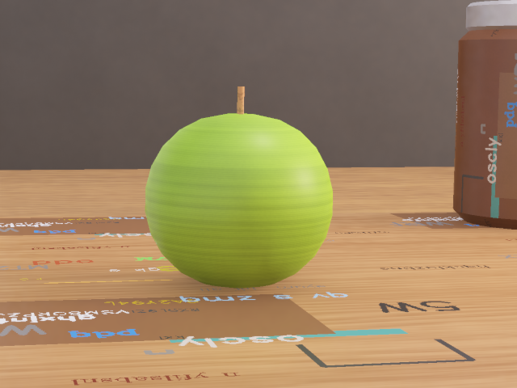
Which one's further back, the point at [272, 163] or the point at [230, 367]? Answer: That's the point at [272, 163].
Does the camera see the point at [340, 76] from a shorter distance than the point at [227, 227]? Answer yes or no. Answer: No.
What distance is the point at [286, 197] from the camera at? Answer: The camera is 40.8 centimetres from the point at [286, 197].
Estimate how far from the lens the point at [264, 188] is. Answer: 40.5 centimetres.
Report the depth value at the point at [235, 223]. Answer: Roughly 40.4 centimetres from the viewpoint.
